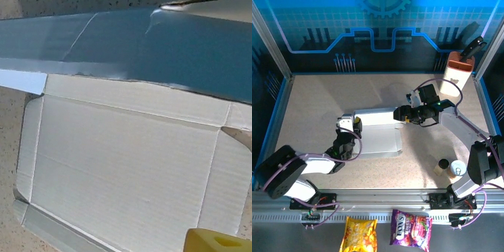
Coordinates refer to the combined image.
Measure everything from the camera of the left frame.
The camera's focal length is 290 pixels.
Input: Which one's further back, the paper box at (x=126, y=178) or the point at (x=22, y=176)?
Output: the point at (x=22, y=176)
Input: I want the depth gap: how far behind the point at (x=35, y=30) is the point at (x=210, y=163)?
Output: 8.8 centimeters
Input: From the point at (x=59, y=45), how far is the paper box at (x=126, y=178)?
Output: 16.2 centimeters
